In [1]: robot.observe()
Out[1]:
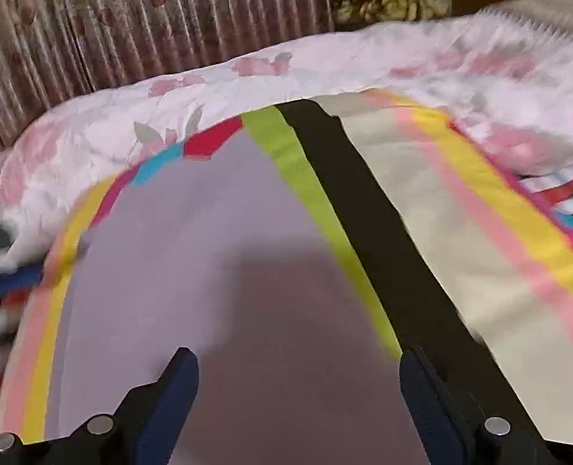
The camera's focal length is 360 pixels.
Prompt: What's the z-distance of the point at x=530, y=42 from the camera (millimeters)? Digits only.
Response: 763

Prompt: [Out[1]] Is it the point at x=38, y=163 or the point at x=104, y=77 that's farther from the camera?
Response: point at x=104, y=77

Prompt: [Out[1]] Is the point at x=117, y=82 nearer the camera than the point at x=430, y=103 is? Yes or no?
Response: No

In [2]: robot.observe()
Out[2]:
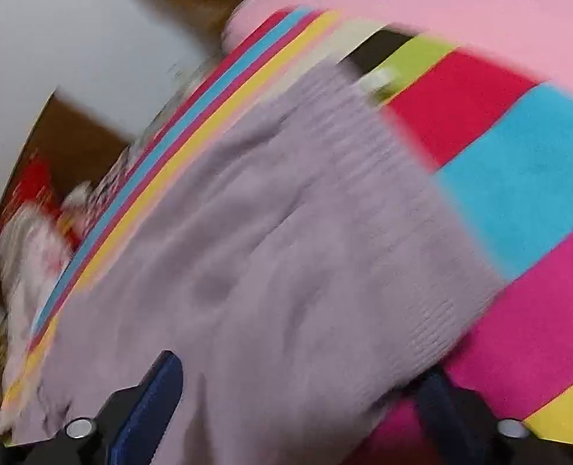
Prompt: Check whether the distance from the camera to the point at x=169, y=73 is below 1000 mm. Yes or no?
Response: No

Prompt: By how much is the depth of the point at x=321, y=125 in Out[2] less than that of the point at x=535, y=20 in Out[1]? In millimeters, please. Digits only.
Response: 559

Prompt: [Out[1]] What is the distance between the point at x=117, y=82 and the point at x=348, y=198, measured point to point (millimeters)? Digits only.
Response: 1771

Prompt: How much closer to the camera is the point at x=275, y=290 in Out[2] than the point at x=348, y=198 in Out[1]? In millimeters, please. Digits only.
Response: 98

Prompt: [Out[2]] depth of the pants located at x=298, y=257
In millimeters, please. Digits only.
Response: 160

